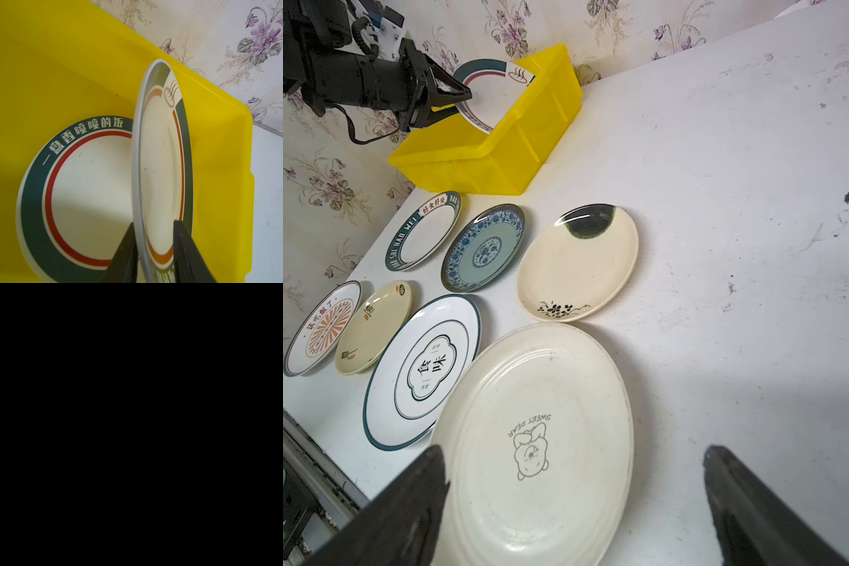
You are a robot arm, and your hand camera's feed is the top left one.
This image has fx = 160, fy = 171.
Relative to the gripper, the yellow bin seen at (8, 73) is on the left.
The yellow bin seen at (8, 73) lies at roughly 18.6 cm from the camera.
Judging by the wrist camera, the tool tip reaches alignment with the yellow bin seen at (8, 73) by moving up.
